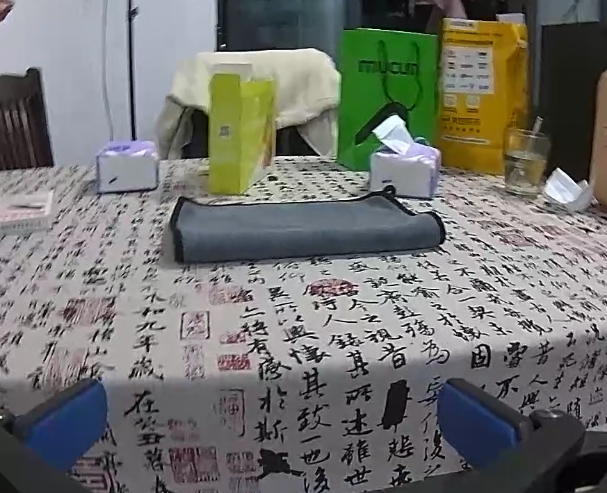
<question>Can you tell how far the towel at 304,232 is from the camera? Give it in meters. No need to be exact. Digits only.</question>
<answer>0.53</answer>
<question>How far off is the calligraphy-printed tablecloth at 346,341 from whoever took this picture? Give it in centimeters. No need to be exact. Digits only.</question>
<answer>37</answer>
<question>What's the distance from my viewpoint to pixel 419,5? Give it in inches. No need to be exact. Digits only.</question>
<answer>126</answer>
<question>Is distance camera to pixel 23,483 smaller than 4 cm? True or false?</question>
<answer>false</answer>
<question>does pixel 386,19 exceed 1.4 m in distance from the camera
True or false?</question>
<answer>true</answer>
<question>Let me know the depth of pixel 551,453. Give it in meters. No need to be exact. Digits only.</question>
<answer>0.08</answer>
